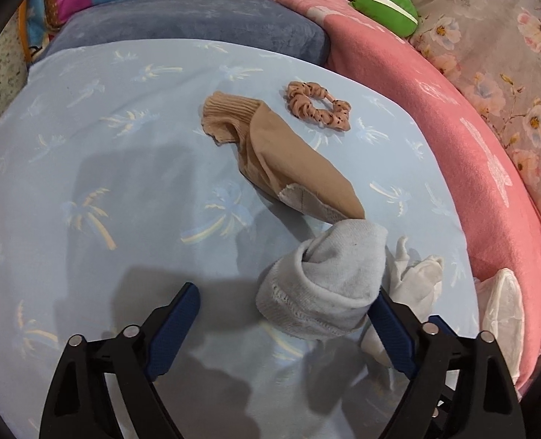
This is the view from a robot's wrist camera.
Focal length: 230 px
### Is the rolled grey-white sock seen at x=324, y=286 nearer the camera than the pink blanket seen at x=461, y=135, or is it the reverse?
the rolled grey-white sock

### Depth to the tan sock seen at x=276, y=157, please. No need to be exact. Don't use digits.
one hundred thirty-four millimetres

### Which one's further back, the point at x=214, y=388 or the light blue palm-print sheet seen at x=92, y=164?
the light blue palm-print sheet seen at x=92, y=164

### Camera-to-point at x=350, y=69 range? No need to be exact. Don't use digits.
four hundred forty-eight millimetres

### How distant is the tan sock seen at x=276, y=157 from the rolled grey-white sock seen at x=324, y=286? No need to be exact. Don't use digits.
eighty-one millimetres

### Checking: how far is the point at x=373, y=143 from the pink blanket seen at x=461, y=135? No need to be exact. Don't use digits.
two hundred sixty-one millimetres

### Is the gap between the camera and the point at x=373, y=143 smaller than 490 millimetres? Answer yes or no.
yes

